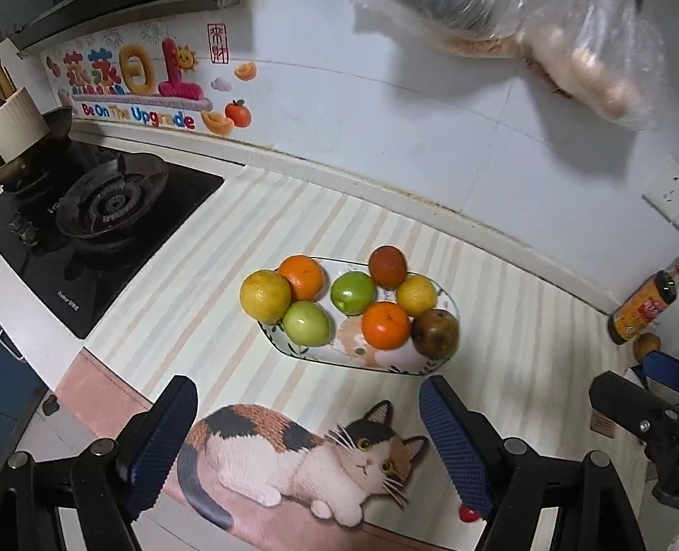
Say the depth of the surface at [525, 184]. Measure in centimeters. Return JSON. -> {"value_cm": 44.8}
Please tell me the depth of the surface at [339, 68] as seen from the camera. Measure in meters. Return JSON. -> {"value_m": 0.429}
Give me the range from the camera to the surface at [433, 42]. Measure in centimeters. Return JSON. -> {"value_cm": 31.5}
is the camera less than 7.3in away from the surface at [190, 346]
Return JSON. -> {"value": false}
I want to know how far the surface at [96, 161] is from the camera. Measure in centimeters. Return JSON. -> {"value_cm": 63.5}
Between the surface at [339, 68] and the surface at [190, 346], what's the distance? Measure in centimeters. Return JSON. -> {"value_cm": 45.9}
